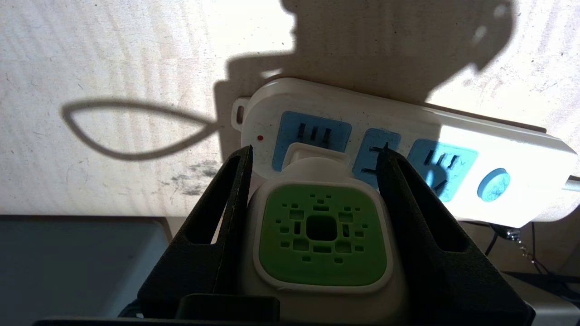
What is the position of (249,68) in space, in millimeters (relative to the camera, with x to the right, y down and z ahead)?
(-23, -57, 168)

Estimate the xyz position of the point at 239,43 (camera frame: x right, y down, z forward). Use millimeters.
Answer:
(-28, -68, 160)

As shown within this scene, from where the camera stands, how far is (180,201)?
0.22 meters

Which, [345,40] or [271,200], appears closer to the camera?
[271,200]

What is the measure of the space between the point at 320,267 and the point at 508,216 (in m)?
0.18

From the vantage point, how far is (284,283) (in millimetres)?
75

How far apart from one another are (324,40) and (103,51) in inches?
4.83

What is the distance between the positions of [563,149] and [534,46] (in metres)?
0.06

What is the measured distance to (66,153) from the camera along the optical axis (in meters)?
0.20

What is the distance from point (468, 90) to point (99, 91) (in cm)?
22.1

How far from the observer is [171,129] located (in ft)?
0.61

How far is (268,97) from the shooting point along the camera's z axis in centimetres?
15.1

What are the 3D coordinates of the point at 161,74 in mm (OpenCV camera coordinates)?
(-75, -54, 169)

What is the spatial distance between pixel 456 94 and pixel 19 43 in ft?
0.82

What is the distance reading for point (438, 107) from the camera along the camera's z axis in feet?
0.60

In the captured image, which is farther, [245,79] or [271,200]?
[245,79]

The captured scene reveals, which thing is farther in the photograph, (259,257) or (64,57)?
(64,57)

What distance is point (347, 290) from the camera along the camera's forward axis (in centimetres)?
7.3

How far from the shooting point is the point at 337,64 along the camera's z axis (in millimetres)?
167

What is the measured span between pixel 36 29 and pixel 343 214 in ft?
0.61

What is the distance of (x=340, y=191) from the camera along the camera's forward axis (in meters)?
0.10
